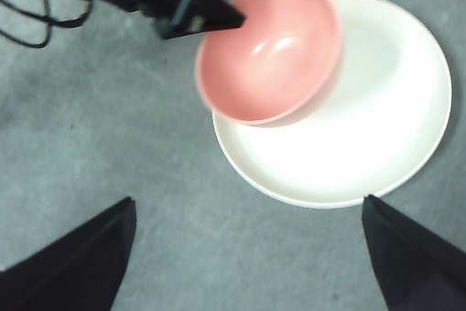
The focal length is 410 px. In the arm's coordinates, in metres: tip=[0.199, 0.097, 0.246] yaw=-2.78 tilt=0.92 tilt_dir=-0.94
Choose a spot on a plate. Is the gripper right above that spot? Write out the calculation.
Plate: at (379, 127)
Where the gripper would land: (346, 290)
Gap right in the picture ≈ 0.042 m
Gap up in the picture ≈ 0.125 m
Picture right, in the arm's axes = (cos(yaw), sin(yaw)) = (cos(-2.78), sin(-2.78)) = (-0.935, -0.354)
Picture up, in the arm's axes = (-sin(yaw), cos(yaw)) = (0.354, -0.935)
Move = gap right × picture right + gap up × picture up = 0.042 × (-0.935, -0.354) + 0.125 × (0.354, -0.935) = (0.005, -0.132) m
New position = tip + move = (0.199, 0.097) + (0.005, -0.132) = (0.204, -0.035) m
Distance to move = √(0.005² + (-0.132)²) = 0.132 m
Lined up (within 0.02 m)? 0.132 ≥ 0.02, so no
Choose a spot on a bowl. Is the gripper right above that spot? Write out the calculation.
Bowl: at (265, 72)
Where the gripper would land: (346, 290)
Gap right in the picture ≈ -0.047 m
Gap up in the picture ≈ 0.174 m
Picture right, in the arm's axes = (cos(yaw), sin(yaw)) = (cos(-2.78), sin(-2.78)) = (-0.935, -0.354)
Picture up, in the arm's axes = (-sin(yaw), cos(yaw)) = (0.354, -0.935)
Move = gap right × picture right + gap up × picture up = -0.047 × (-0.935, -0.354) + 0.174 × (0.354, -0.935) = (0.106, -0.146) m
New position = tip + move = (0.199, 0.097) + (0.106, -0.146) = (0.305, -0.049) m
Distance to move = √(0.106² + (-0.146)²) = 0.180 m
Lined up (within 0.02 m)? 0.180 ≥ 0.02, so no
